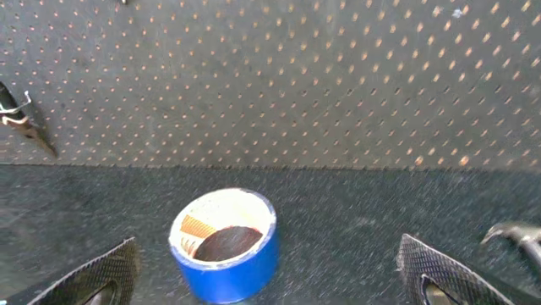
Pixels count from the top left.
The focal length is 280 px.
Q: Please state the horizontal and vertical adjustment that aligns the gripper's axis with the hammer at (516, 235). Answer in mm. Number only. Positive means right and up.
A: +226, -111
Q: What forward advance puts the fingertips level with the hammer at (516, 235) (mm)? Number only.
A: 119
